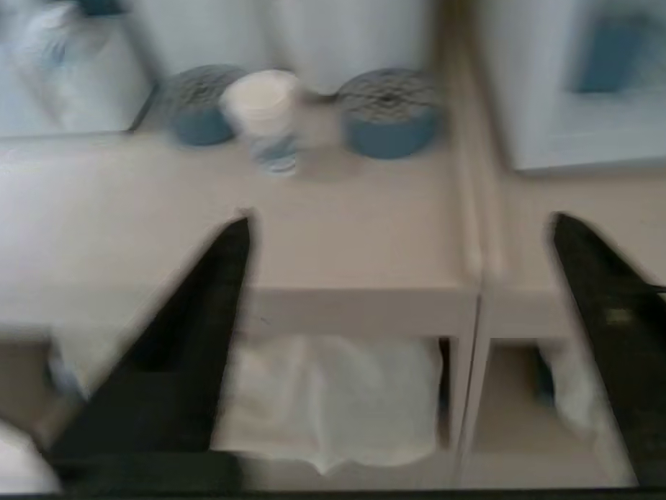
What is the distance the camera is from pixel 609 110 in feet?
1.522

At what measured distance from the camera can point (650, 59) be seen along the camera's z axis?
1.674ft

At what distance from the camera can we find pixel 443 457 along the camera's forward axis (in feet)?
2.668

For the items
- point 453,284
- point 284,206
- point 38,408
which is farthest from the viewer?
point 38,408

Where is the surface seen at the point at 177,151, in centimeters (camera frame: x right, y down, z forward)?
(-20.0, -12.7, 62.4)

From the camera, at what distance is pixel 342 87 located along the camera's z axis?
576 millimetres

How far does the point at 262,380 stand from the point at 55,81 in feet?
1.739

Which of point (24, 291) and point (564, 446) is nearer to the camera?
point (24, 291)

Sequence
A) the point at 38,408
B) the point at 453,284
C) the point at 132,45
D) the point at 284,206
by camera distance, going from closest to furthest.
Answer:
the point at 453,284 → the point at 284,206 → the point at 132,45 → the point at 38,408

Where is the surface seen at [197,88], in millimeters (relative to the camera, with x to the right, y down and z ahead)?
(-175, -210, 626)

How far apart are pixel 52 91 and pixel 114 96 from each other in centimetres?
7.7

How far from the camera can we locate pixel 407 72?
578 mm

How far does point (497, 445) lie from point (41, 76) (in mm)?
865

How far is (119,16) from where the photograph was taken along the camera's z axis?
26.62 inches

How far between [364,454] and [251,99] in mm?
622

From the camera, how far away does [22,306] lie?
55.5 cm

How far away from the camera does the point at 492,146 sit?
0.529 m

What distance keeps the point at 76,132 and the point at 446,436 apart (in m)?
0.733

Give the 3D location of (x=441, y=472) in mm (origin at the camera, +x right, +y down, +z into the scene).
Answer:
(203, 417, 862)

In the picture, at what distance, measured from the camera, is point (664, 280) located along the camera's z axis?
0.383 m

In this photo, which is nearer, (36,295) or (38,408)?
(36,295)

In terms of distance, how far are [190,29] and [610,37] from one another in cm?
49.8

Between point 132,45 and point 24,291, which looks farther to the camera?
point 132,45
